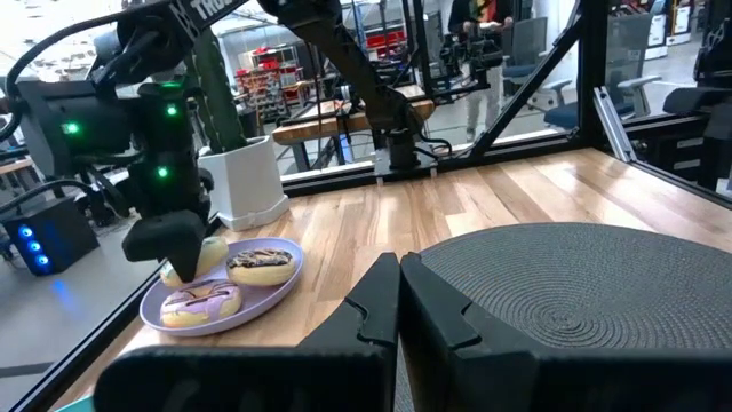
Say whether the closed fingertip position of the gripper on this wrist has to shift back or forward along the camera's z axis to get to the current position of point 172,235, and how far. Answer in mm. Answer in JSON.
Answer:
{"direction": "forward", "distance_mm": 230}

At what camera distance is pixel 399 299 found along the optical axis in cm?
8.1

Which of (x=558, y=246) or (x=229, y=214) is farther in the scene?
(x=229, y=214)

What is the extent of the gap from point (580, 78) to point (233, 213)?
686 mm

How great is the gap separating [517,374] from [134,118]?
1.326 feet

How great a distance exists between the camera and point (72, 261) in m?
2.747

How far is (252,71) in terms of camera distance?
374.7 cm

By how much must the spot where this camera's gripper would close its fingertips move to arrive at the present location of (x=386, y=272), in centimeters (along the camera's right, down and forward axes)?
(-0.6, -0.4, -2.0)

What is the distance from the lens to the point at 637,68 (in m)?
2.531

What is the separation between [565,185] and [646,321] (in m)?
0.325

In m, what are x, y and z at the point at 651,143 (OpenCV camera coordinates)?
(0.541, -0.125, 0.701)

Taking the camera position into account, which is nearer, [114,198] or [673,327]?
[673,327]

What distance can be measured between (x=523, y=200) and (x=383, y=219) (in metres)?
0.216

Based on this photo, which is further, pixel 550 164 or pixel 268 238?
pixel 550 164

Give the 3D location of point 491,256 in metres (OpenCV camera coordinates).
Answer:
(0.142, 0.055, 0.430)

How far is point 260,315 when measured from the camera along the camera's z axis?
1.373ft

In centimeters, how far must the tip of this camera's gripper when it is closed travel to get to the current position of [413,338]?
2.8

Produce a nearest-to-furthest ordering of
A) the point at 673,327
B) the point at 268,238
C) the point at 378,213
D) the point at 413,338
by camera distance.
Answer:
the point at 413,338
the point at 673,327
the point at 268,238
the point at 378,213

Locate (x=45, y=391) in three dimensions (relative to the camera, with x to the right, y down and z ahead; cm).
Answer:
(-31.2, 17.6, 35.4)

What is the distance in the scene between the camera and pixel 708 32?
67.3cm

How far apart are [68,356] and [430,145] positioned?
0.682 meters

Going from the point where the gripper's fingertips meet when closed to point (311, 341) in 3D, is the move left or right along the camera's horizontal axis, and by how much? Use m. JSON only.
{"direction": "left", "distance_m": 0.019}

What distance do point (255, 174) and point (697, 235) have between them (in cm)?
62.7

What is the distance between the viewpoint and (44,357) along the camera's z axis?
1.782 m

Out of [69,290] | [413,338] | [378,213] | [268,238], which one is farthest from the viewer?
[69,290]

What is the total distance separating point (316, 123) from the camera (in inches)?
64.13

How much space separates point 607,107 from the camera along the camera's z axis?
662 mm
